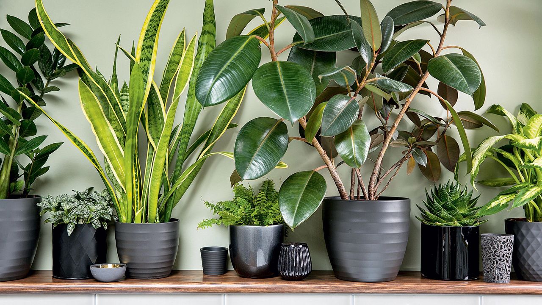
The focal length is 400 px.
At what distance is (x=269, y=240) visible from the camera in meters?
1.22

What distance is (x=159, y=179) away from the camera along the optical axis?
4.02 ft

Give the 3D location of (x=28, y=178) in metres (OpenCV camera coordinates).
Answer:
(-0.79, 0.08, 1.30)

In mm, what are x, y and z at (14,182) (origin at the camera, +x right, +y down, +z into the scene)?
(-844, 98, 1326)

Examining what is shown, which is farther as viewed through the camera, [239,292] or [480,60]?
[480,60]

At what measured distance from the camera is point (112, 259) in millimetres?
1389

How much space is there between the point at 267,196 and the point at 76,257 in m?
0.61

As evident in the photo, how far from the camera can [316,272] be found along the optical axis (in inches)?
53.9

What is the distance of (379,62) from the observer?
1.38 metres

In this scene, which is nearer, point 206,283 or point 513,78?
point 206,283

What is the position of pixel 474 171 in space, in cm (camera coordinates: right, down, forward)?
(61, 6, 121)

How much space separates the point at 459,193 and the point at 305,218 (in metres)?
0.56

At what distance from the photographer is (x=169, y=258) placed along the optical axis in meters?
1.24

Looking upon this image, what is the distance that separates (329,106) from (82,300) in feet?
2.94

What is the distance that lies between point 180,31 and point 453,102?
99 centimetres

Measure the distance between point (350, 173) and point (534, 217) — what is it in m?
0.60

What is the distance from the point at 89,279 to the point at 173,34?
0.86 metres

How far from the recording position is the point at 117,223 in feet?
4.04

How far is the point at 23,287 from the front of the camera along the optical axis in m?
1.15

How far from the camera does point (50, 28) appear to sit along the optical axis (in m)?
1.17

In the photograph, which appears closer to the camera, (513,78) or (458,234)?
(458,234)
